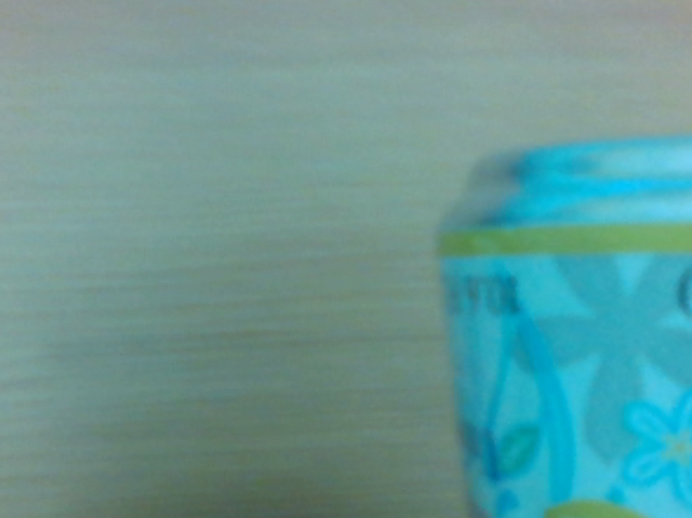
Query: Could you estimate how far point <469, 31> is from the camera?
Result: 0.200 metres
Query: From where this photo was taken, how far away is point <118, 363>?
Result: 0.198 metres
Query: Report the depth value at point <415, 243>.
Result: 0.202 metres
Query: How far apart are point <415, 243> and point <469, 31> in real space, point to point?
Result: 0.030 metres
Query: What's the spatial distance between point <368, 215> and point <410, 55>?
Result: 0.023 metres
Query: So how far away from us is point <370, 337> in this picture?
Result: 0.202 metres
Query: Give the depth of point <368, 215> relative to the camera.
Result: 0.200 metres
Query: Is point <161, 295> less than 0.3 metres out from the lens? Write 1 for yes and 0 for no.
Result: 1
